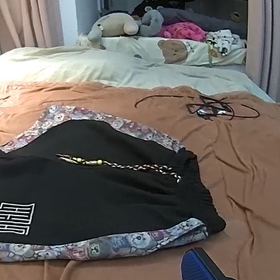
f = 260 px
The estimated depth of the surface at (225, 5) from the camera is 2.266 m.
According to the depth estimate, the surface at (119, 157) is 0.532 m from the camera.
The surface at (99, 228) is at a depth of 0.349 m.
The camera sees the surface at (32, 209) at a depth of 0.370 m.
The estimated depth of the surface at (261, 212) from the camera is 0.436 m.
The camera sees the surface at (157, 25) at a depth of 1.752 m.
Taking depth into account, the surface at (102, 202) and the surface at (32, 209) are 0.107 m apart.
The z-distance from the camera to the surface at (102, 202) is 0.401 m.
